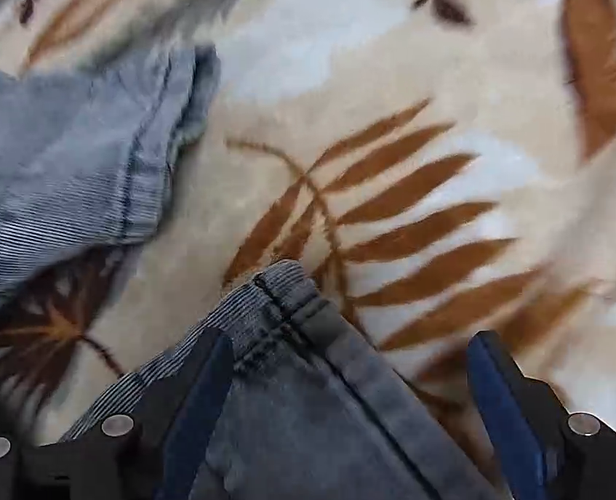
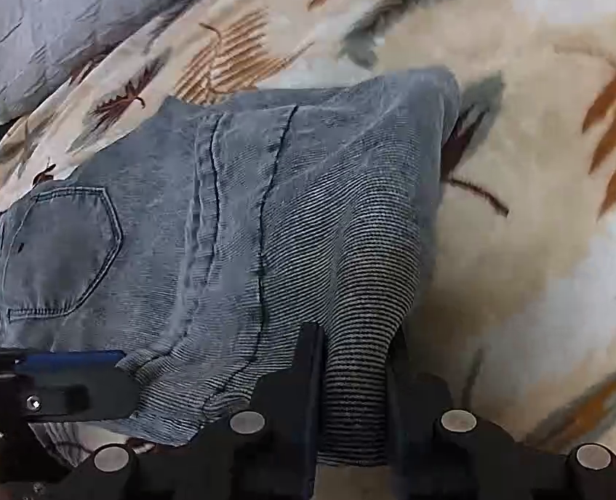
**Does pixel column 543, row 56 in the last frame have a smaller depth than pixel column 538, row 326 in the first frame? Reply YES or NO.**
NO

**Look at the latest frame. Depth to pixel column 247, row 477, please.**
7.1 cm

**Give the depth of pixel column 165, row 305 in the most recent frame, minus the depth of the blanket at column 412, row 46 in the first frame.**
5.9 cm

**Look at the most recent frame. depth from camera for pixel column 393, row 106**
17.1 cm

